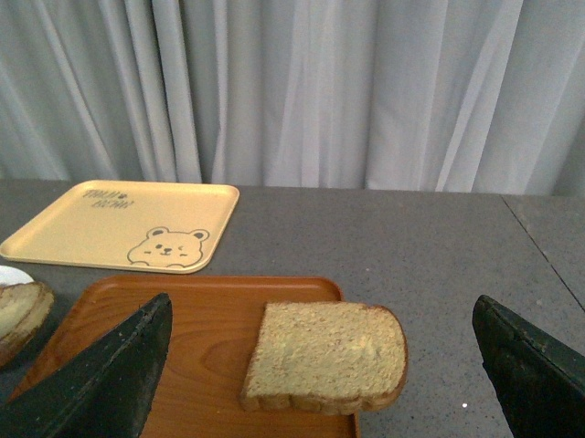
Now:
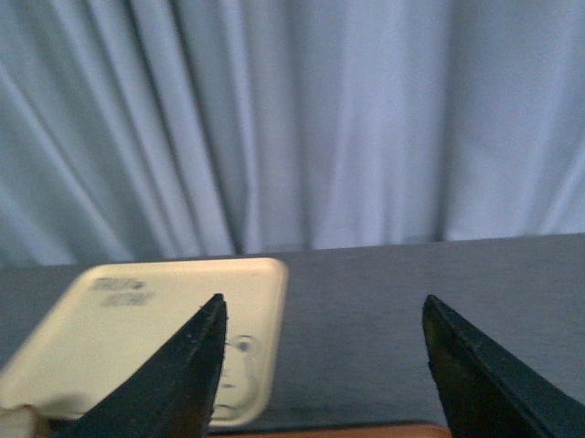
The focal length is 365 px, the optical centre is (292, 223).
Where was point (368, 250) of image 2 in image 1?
[307, 189]
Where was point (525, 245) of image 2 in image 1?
[423, 196]
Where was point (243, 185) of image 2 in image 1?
[214, 125]
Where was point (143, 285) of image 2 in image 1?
[124, 196]
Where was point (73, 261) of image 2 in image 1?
[68, 178]
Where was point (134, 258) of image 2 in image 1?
[121, 178]
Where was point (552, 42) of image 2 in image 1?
[431, 37]
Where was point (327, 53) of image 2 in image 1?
[282, 25]
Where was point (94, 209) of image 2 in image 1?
[93, 131]
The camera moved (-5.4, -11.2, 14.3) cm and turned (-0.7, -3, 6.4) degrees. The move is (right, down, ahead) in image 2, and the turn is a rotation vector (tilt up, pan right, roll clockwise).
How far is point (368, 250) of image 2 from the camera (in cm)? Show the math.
Match in image 1: (307, 189)
Lens distortion: small
Without the rotation = (307, 189) rotated by (0.7, 3, -6.4) degrees = (322, 182)
Parallax in y = 182 - 250 = -68 px
Pixels from centre = 182 - 223 = -41 px
Depth = (focal length * move down - pixels from centre * move ahead) / parallax = (365 * (-11.2) - (-41) * 14.3) / (-68) = (-4088 - (-586.3)) / (-68) = -3501.7 / (-68) = 51.5 cm
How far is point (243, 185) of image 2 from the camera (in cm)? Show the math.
Match in image 1: (214, 125)
Lens distortion: small
Without the rotation = (214, 125) rotated by (0.7, 3, -6.4) degrees = (223, 129)
Parallax in y = 129 - 185 = -56 px
Pixels from centre = 129 - 223 = -94 px
Depth = (focal length * move down - pixels from centre * move ahead) / parallax = (365 * (-11.2) - (-94) * 14.3) / (-56) = (-4088 - (-1344.2)) / (-56) = -2743.8 / (-56) = 49.0 cm
